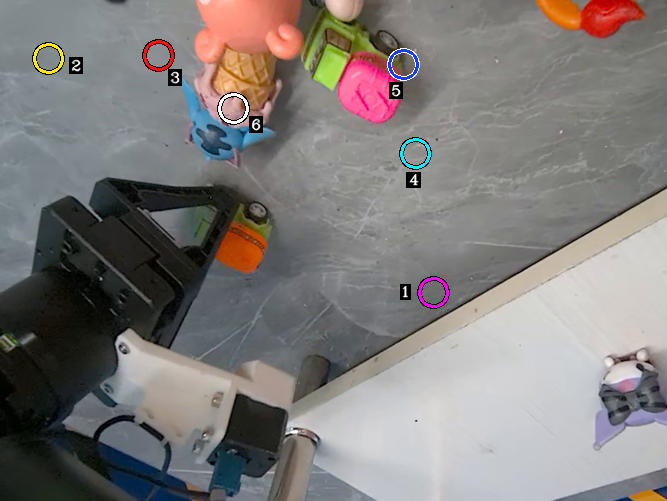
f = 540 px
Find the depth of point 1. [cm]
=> 38 centimetres
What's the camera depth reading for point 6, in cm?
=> 28 centimetres
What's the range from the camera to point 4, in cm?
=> 31 centimetres
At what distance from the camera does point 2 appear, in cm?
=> 33 centimetres
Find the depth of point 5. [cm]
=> 28 centimetres
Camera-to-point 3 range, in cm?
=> 31 centimetres
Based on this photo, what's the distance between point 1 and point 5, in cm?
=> 16 centimetres
